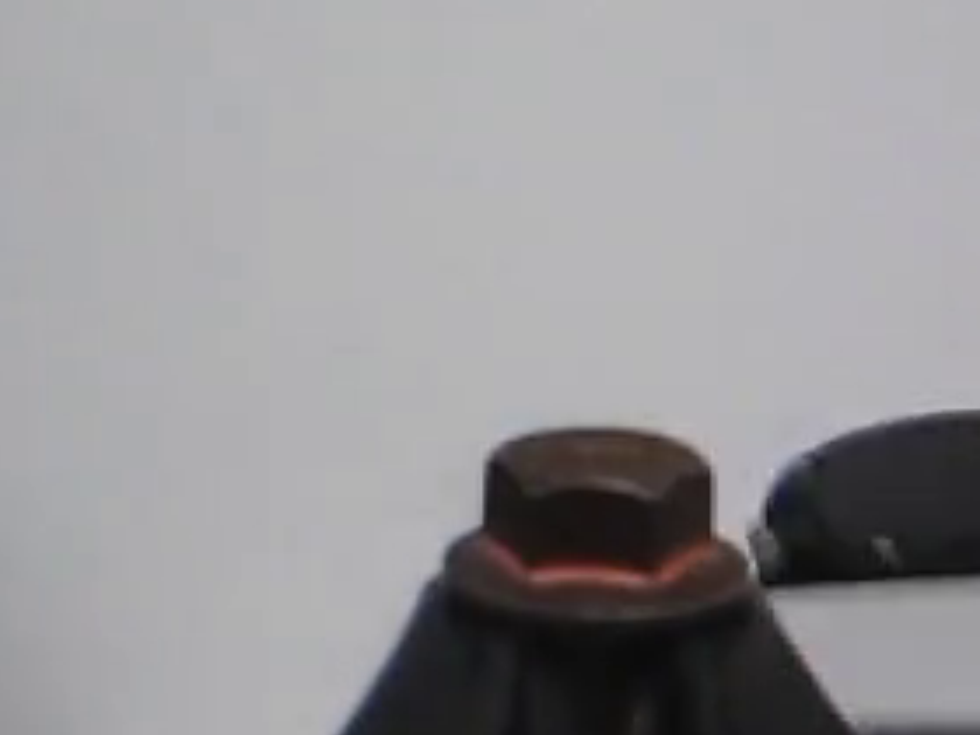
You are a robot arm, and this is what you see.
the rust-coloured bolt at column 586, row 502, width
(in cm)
It measures about 1.5 centimeters.

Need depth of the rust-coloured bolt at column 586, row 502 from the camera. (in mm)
That's 110 millimeters.

